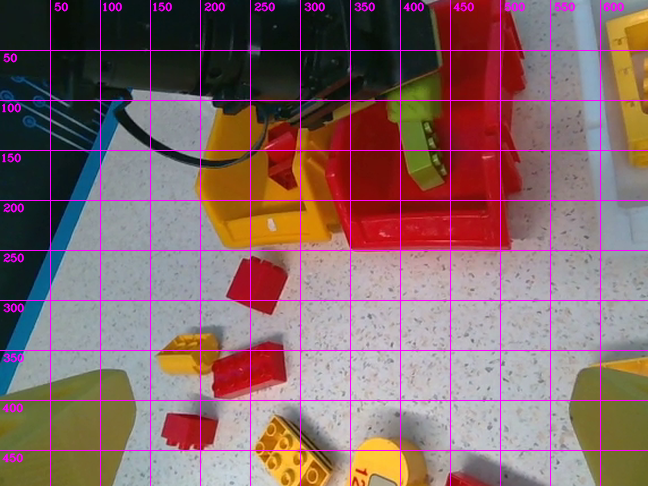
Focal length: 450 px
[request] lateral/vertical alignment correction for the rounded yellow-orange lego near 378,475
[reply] right: 19 mm, down: 181 mm
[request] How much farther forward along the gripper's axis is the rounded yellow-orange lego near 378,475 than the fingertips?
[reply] about 104 mm
